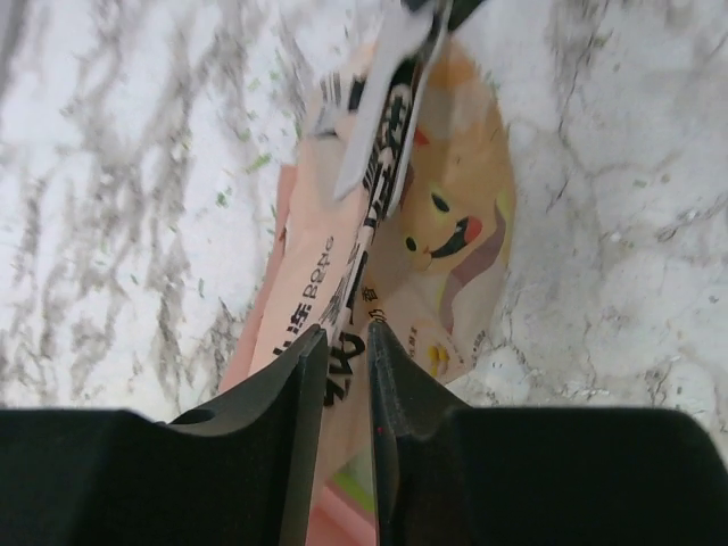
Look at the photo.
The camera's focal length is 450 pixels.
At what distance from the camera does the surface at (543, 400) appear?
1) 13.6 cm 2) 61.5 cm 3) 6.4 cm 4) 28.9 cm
4) 28.9 cm
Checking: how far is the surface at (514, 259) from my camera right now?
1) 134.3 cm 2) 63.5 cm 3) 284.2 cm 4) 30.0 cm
4) 30.0 cm
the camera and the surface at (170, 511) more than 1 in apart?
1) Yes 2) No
1) Yes
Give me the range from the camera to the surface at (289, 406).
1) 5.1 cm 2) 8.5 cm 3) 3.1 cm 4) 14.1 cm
2) 8.5 cm
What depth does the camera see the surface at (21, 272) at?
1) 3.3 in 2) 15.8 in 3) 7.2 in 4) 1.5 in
2) 15.8 in
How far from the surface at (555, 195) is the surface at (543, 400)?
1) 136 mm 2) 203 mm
1) 136 mm
